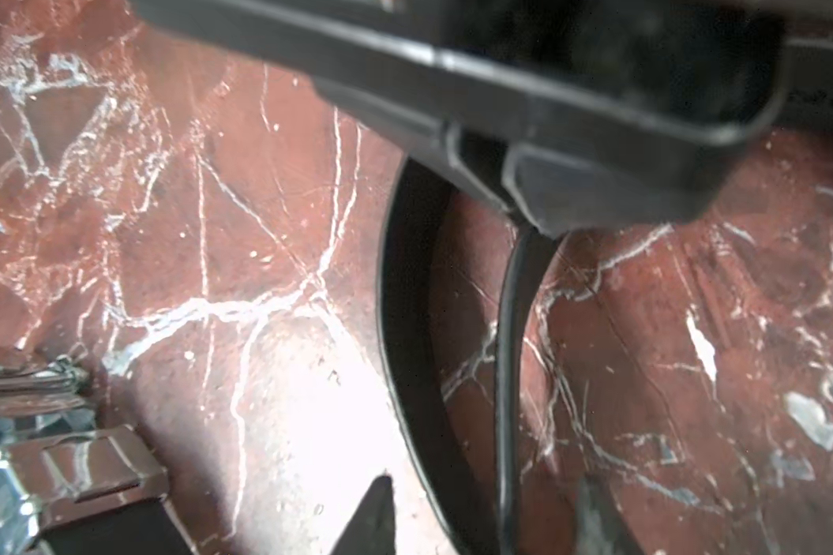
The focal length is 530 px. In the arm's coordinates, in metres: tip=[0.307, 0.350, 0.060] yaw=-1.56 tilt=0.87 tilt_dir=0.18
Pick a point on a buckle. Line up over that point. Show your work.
Buckle: at (21, 457)
Where the gripper would land: (518, 481)
Error right in the image ≈ -0.125 m
Error up in the image ≈ 0.004 m
Image right, in the arm's axes = (cos(yaw), sin(yaw)) = (cos(-1.56), sin(-1.56)) = (0.011, -1.000)
Image up, in the arm's axes = (-sin(yaw), cos(yaw)) = (1.000, 0.011)
Move = error right * image right + error up * image up = -0.125 * (0.011, -1.000) + 0.004 * (1.000, 0.011) = (0.003, 0.125) m
Target = tip + move = (0.307, 0.350) + (0.003, 0.125) = (0.310, 0.475) m
Distance to move = sqrt(0.003^2 + 0.125^2) = 0.125 m
Lined up before the move (within 0.02 m)? 0.125 >= 0.02, so no
